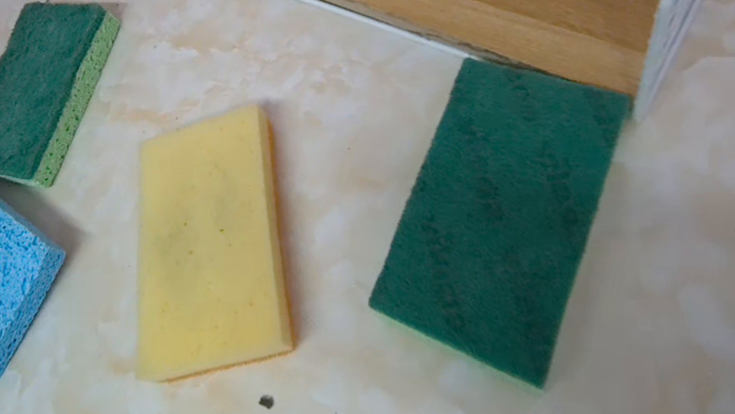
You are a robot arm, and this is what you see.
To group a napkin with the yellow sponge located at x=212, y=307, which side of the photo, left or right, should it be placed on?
Left
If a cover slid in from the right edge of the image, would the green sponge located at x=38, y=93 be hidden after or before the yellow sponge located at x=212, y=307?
After
